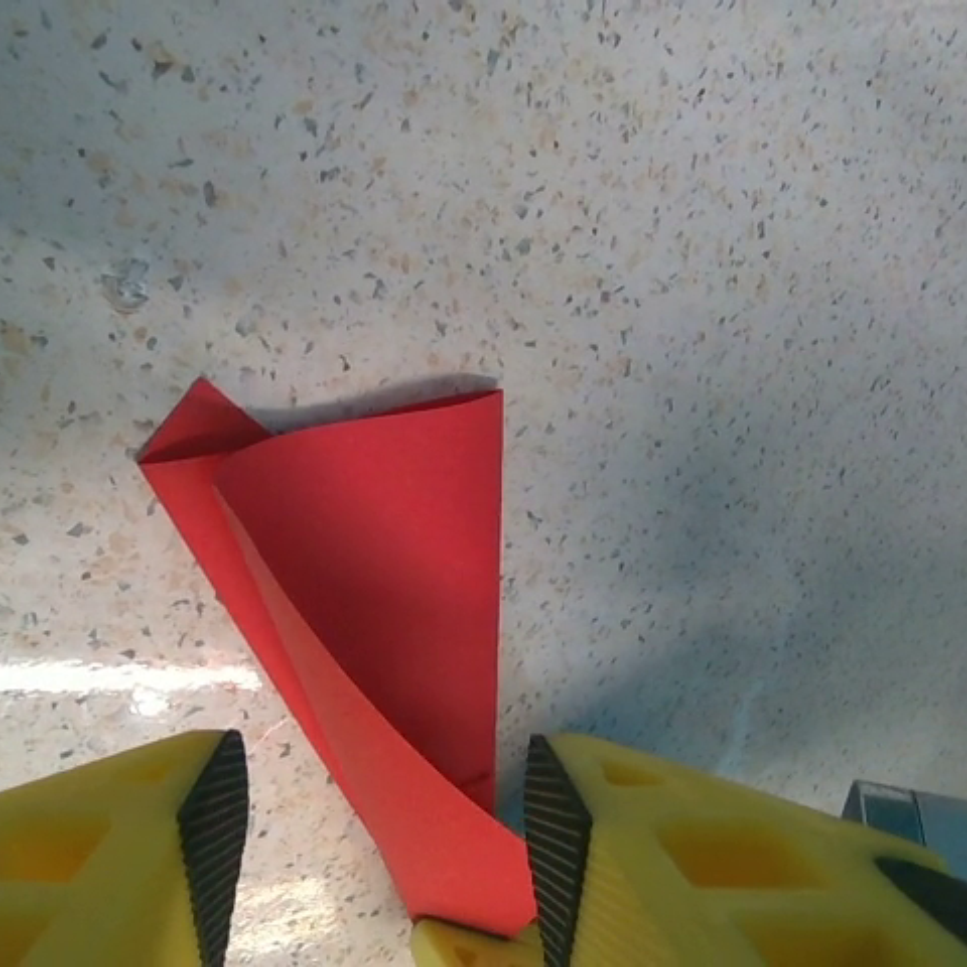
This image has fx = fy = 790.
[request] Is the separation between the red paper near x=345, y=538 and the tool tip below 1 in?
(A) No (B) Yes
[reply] (A)
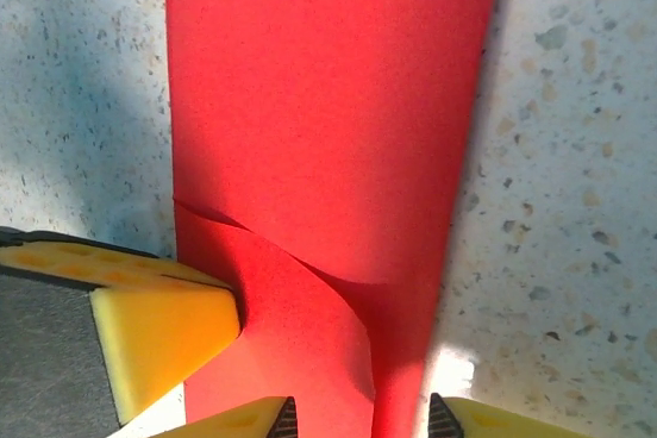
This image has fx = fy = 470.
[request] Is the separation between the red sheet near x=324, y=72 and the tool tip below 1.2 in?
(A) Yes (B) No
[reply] (B)
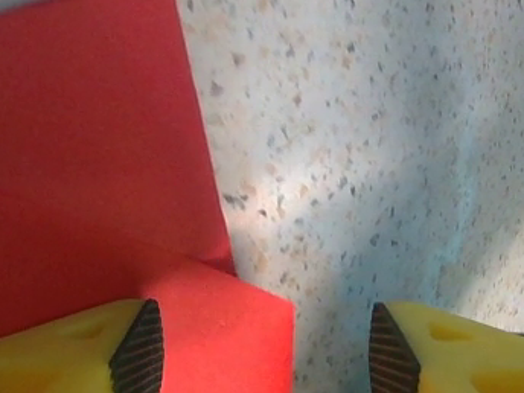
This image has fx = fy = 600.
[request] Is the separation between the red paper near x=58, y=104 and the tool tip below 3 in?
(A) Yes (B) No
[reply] (A)
